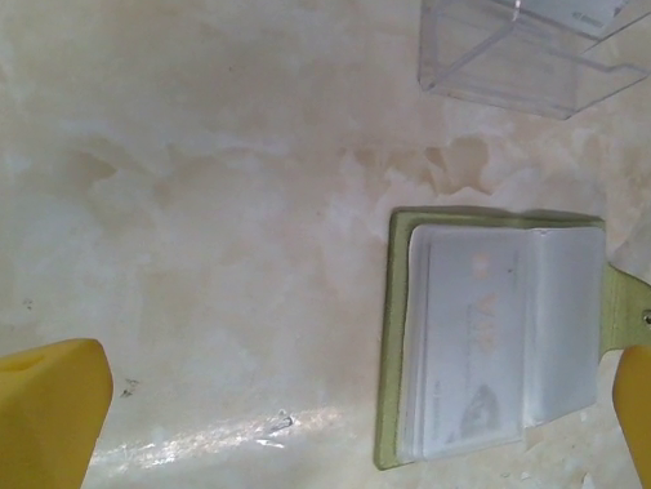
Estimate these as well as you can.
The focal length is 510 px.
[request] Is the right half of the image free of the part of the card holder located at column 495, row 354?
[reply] No
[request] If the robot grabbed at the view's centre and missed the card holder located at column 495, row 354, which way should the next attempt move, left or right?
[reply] Right
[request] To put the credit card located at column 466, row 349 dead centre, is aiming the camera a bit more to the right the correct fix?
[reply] Yes
